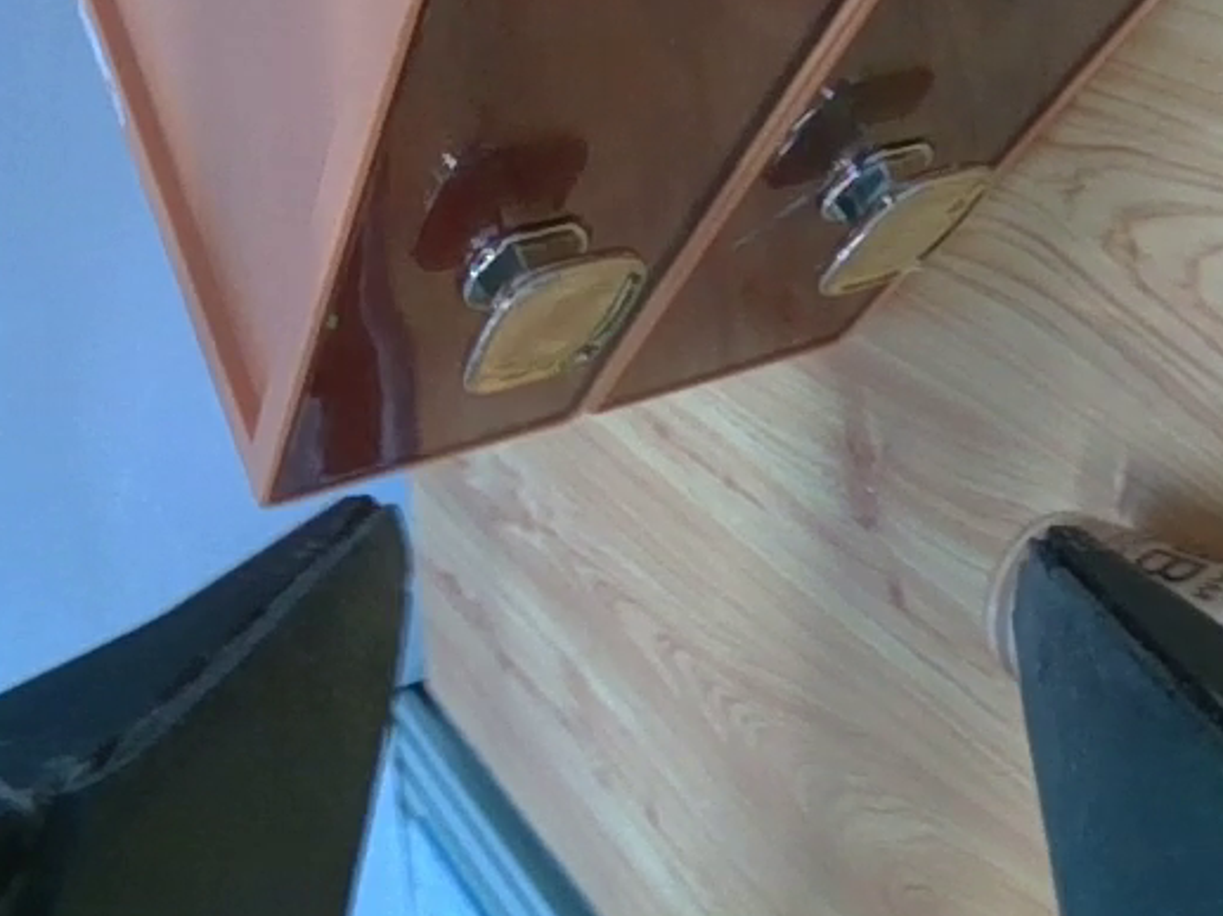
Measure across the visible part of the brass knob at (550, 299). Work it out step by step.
Real size ≈ 2.9 cm
Endpoints: (489, 315), (645, 276)
Apparent size = √((645 - 489)² + (315 - 276)²) = 161 px
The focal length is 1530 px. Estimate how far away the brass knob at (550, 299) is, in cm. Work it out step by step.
Depth = focal length × real size / apparent size = 1530 × 2.9 / 161 = 27.6 cm
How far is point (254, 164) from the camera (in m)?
0.247
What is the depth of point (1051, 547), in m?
0.132
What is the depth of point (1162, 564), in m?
0.275
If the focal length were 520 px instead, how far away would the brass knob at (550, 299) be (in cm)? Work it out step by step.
Depth = focal length × real size / apparent size = 520 × 2.9 / 161 = 9.4 cm
